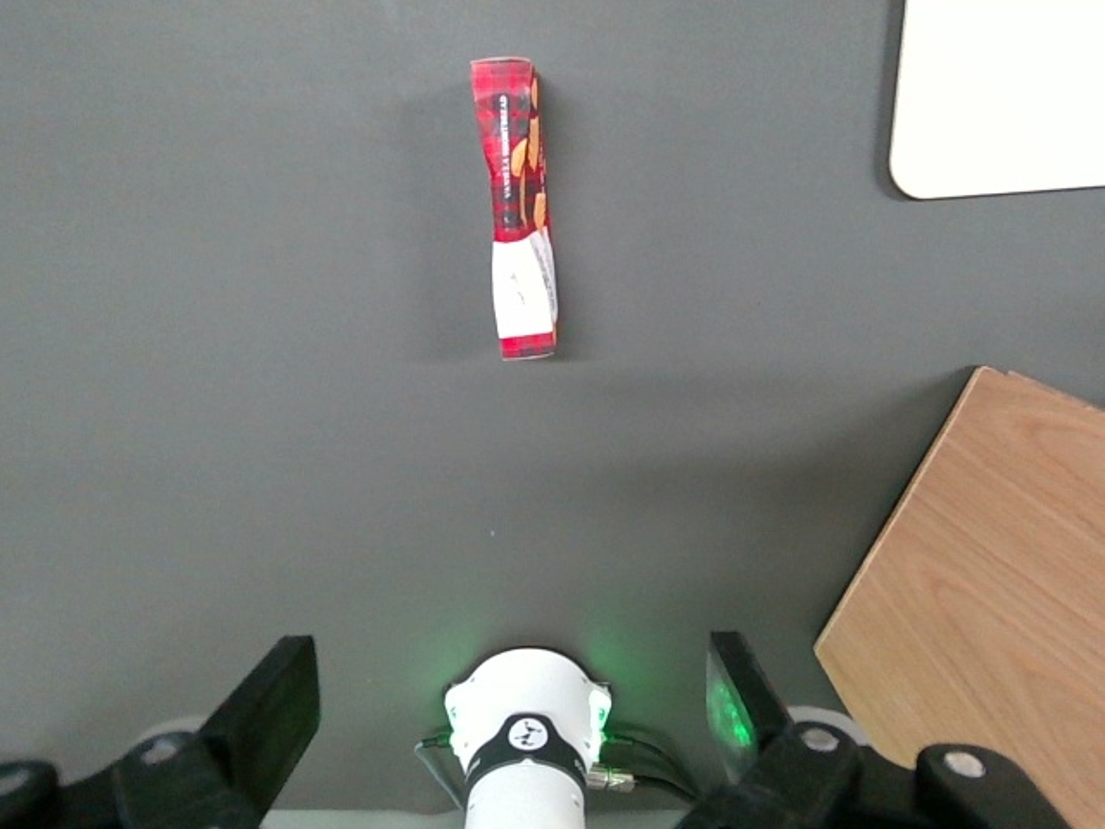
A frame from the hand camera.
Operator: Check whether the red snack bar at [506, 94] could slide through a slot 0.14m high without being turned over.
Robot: Yes.
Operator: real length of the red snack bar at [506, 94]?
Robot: 0.220m.
